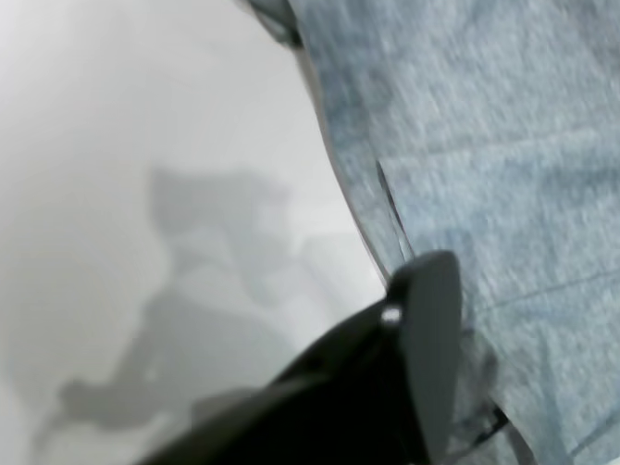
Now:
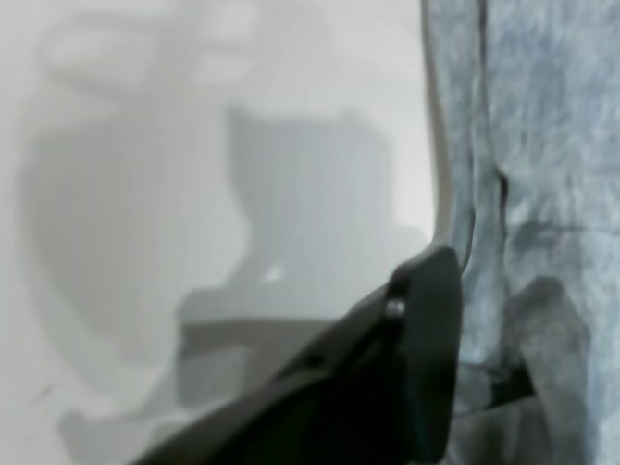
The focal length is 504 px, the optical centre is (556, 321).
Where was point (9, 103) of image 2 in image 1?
[117, 373]
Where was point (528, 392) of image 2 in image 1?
[505, 421]
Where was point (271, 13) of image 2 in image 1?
[255, 251]
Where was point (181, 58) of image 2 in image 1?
[211, 302]
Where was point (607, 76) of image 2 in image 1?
[483, 201]
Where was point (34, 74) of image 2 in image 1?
[125, 350]
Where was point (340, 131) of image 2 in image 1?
[326, 306]
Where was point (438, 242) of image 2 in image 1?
hidden
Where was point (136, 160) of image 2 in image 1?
[209, 376]
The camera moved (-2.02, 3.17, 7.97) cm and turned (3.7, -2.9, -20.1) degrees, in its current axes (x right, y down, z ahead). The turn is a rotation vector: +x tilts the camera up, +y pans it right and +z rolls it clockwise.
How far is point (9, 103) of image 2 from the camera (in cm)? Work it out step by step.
In image 1: (117, 373)
Lens distortion: too large to triangulate
Depth by eye ≈ 13.1 cm
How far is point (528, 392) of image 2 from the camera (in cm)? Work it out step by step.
In image 1: (505, 421)
Lens distortion: small
Corrected for the turn = (505, 421) rotated by (-3.7, 2.9, 20.1) degrees = (492, 434)
Disparity in y = 434 − 392 = 42 px
Pixels from centre = 434 − 321 = 113 px
Depth = (focal length × move down − pixels from centre × move ahead) ÷ disparity = (504 × 3.17 − 113 × 7.97) ÷ 42 = (1597.68 − 900.61) ÷ 42 = 697.07 ÷ 42 = 16.6 cm
